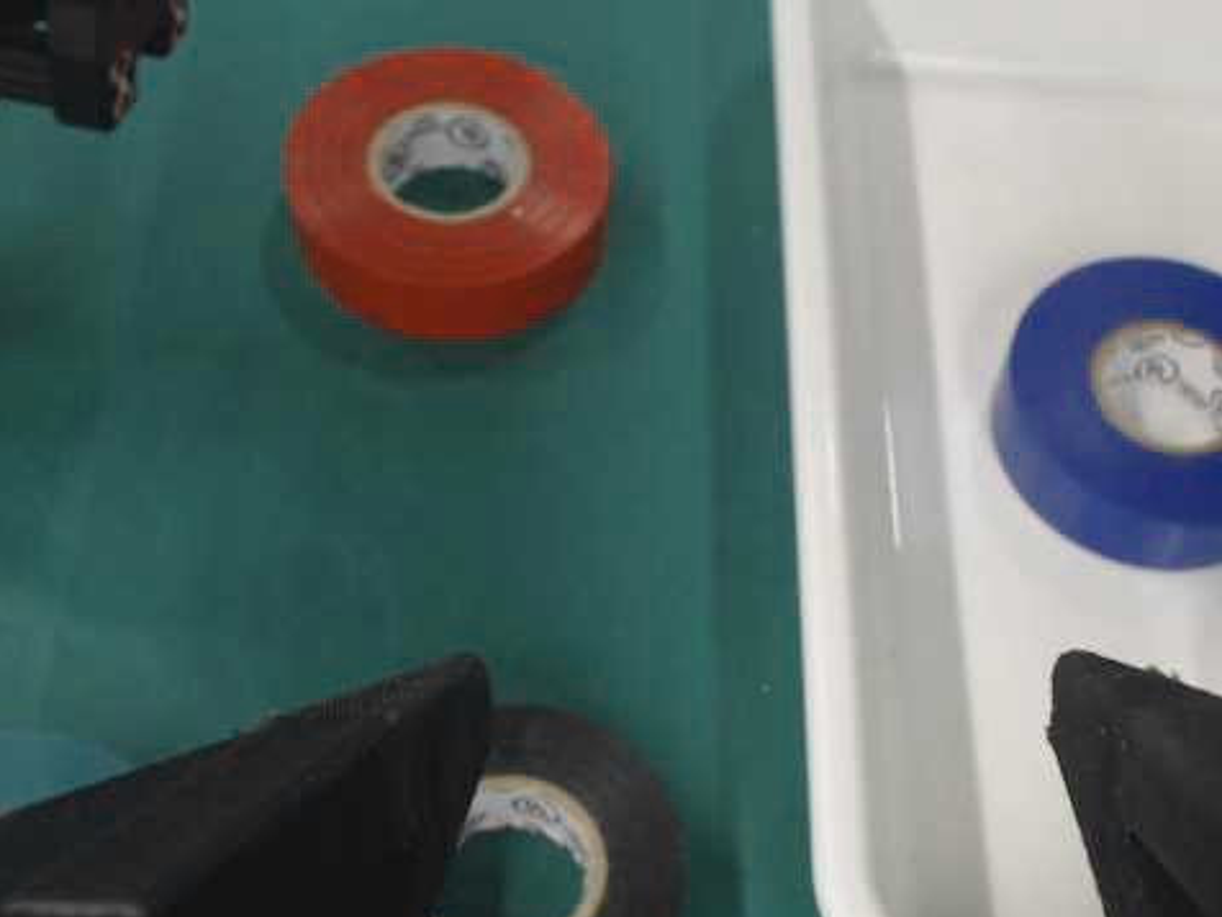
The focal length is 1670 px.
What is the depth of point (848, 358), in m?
0.34
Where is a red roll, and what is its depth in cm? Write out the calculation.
Position in the image: (496, 268)
Opposite edges: (288, 193), (609, 193)
Size in the image = 609 - 288 = 321 px
Physical size: about 6.9 cm
Distance = focal length * physical size / size in the image = 1670 * 6.9 / 321 = 35.9 cm
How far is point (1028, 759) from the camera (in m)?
0.34
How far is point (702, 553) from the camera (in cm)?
35.3
